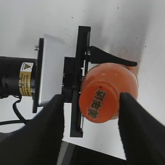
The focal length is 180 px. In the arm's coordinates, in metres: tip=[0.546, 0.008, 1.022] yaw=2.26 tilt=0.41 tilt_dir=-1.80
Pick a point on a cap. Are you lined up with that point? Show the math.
Cap: at (98, 103)
Where the gripper would land: (96, 101)
Gap right in the picture ≈ 0.001 m
Gap up in the picture ≈ -0.002 m
Picture right, in the arm's axes = (cos(yaw), sin(yaw)) = (cos(2.26), sin(2.26)) = (-0.636, 0.772)
Picture up, in the arm's axes = (-sin(yaw), cos(yaw)) = (-0.772, -0.636)
Move = gap right × picture right + gap up × picture up = 0.001 × (-0.636, 0.772) + (-0.002) × (-0.772, -0.636) = (0.001, 0.002) m
Target = tip + move = (0.546, 0.008) + (0.001, 0.002) = (0.547, 0.010) m
Distance to move = √(0.001² + 0.002²) = 0.002 m
Lined up (within 0.02 m)? 0.002 < 0.02, so yes
